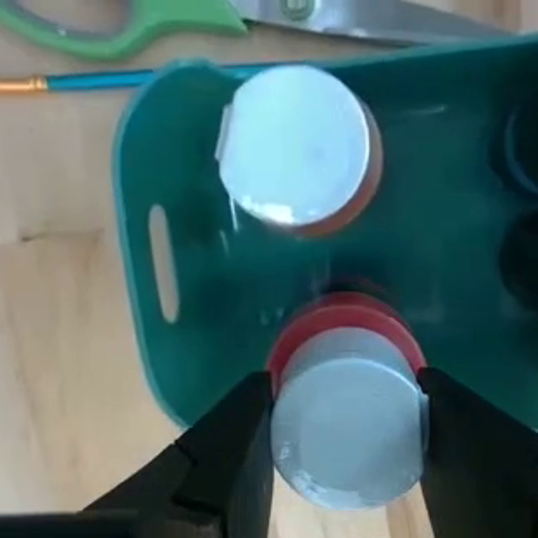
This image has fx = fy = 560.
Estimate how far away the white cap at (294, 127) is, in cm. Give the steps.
Actual size ≈ 2.7 cm
Opposite edges: (294, 66), (294, 225)
Size in pixels = 225 - 66 = 159 px
Depth = focal length × actual size / size in pixels = 560 × 2.7 / 159 = 9.5 cm
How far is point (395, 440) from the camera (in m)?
0.090
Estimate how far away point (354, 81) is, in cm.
16.3
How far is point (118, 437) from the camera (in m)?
0.220
